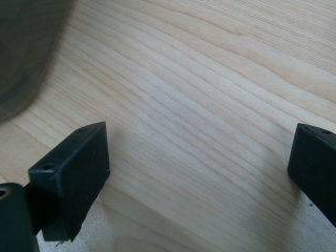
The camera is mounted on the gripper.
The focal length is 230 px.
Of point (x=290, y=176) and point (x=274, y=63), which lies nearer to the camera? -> point (x=290, y=176)
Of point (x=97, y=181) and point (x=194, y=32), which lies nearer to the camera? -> point (x=97, y=181)
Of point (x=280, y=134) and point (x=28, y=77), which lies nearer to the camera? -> point (x=280, y=134)
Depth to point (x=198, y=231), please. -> 8.9 centimeters
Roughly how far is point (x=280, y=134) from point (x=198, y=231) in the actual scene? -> 5.9 centimeters
